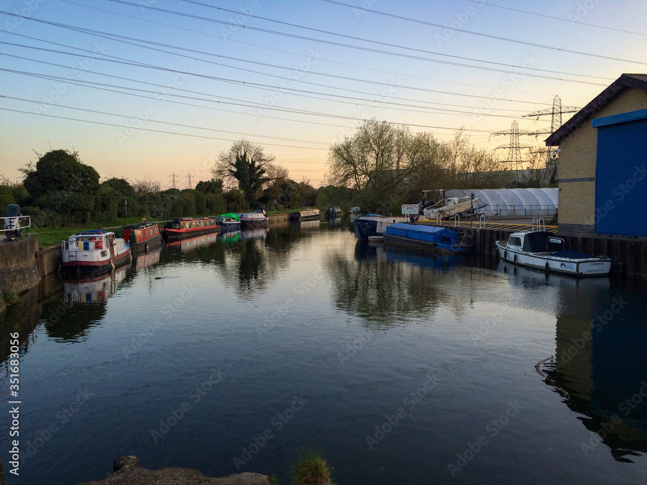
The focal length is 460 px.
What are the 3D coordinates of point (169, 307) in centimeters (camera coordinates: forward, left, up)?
(1912, 643, -272)

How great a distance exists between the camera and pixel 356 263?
3238 cm

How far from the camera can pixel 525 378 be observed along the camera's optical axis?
37.0 feet

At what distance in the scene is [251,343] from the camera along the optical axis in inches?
563

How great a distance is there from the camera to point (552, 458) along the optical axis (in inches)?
312

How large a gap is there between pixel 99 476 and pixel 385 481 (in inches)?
184

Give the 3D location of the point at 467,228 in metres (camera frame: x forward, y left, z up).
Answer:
(38.41, -12.09, 1.17)

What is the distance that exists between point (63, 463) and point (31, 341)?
8.36m

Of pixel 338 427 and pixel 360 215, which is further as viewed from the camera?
pixel 360 215

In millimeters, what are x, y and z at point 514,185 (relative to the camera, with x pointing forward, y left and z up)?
(72562, -30344, 9088)

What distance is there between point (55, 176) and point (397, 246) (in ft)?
103

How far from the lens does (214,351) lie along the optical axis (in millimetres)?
13602

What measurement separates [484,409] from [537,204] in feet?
168

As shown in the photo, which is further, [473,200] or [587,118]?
[473,200]

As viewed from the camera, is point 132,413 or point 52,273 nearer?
point 132,413

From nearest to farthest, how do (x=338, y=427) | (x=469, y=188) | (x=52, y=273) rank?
(x=338, y=427)
(x=52, y=273)
(x=469, y=188)

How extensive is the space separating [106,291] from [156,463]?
17.0 m

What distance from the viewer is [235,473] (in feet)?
24.9

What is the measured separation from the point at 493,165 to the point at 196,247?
49.8 meters

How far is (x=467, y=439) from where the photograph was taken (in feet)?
28.1

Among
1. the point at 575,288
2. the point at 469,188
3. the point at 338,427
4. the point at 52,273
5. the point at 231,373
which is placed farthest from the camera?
the point at 469,188

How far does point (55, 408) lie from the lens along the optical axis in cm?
998

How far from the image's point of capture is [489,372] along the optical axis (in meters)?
11.7
